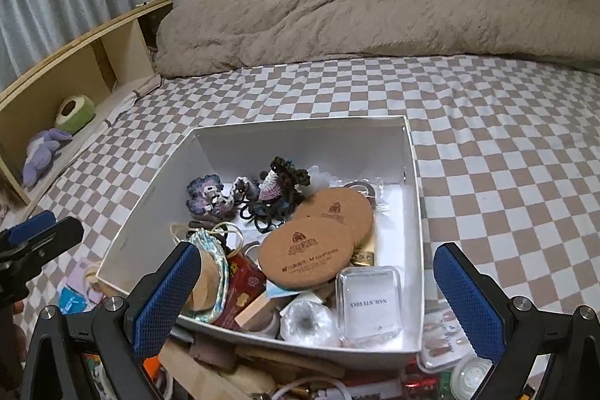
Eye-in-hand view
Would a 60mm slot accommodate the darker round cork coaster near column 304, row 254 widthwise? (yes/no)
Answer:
No.
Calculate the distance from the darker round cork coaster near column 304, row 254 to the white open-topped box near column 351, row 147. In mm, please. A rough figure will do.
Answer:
159
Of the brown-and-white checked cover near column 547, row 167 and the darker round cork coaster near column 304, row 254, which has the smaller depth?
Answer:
darker round cork coaster
